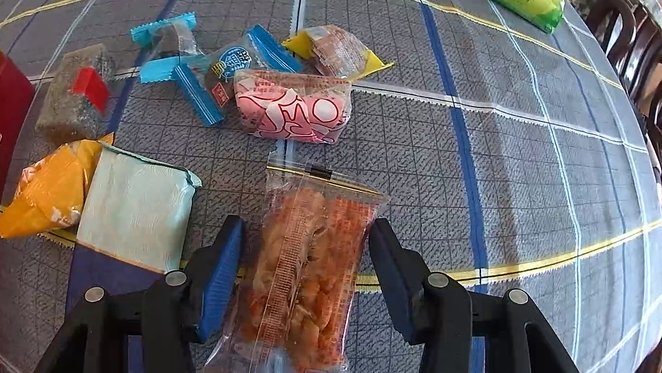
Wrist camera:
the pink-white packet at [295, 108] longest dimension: 5.0 centimetres.
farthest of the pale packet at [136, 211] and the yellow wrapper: The yellow wrapper.
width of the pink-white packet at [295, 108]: 3.1 centimetres.
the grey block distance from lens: 12.0 centimetres.
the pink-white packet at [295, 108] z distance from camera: 11.9 centimetres.
